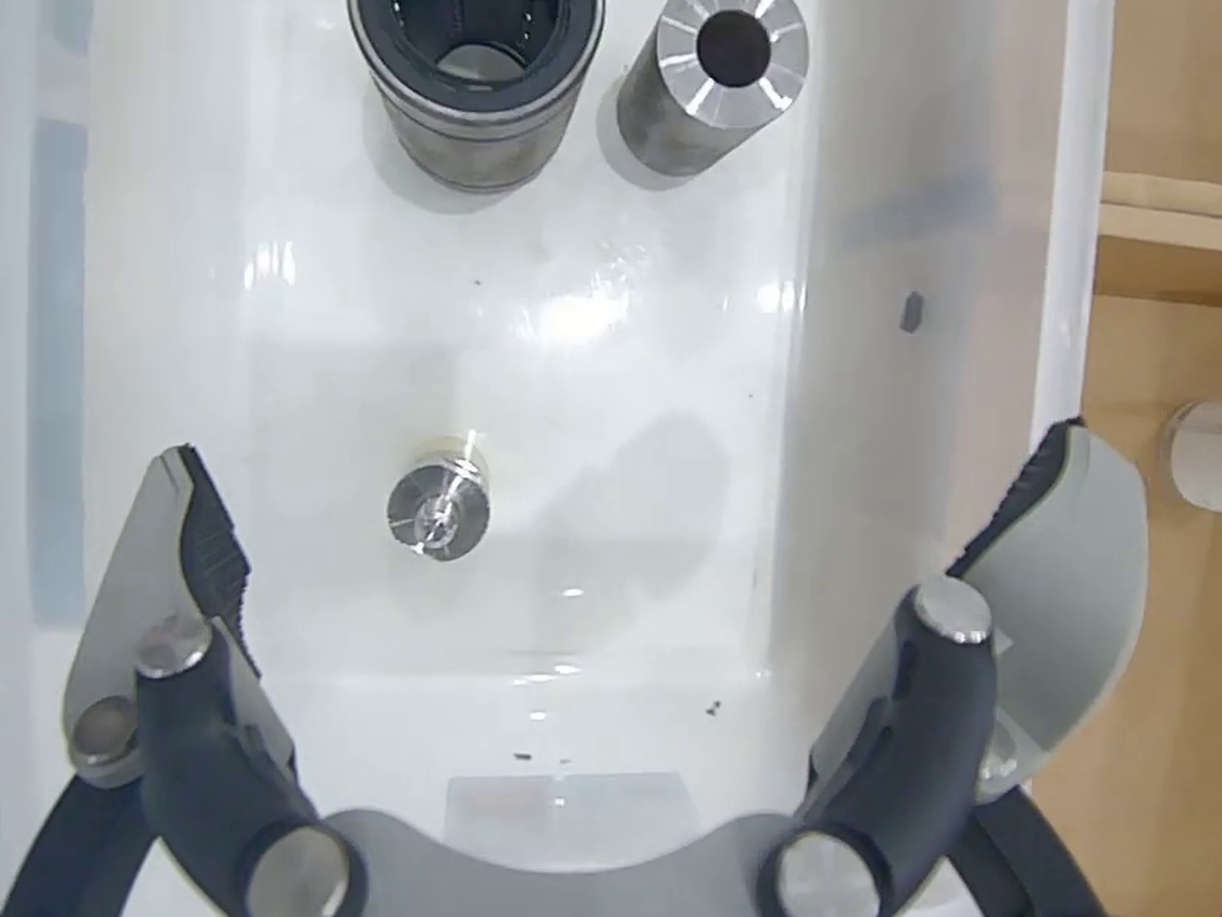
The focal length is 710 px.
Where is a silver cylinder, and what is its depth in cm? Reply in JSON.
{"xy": [709, 71], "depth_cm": 17.4}
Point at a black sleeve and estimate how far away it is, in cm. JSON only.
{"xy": [472, 52], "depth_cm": 19.6}
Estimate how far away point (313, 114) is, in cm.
20.3
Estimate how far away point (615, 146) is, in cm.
21.6
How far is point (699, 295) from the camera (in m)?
0.224
